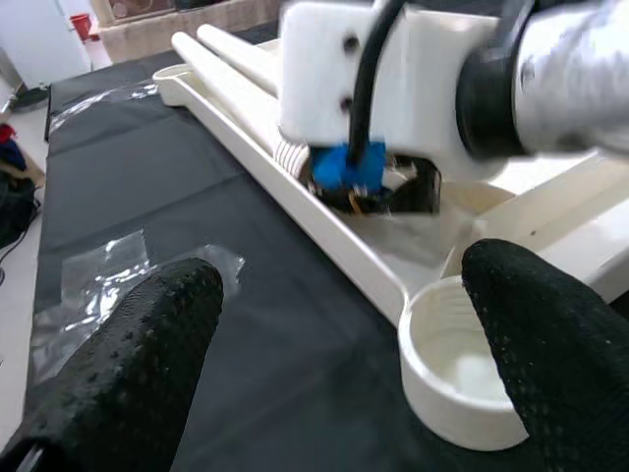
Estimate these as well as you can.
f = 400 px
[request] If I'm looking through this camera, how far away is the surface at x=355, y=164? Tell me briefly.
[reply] 0.151 meters from the camera.
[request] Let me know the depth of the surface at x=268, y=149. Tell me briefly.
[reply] Approximately 0.305 meters.
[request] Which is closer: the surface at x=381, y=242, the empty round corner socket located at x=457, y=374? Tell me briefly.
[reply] That's the empty round corner socket located at x=457, y=374.
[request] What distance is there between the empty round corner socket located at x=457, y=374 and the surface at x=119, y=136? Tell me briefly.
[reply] 0.461 meters
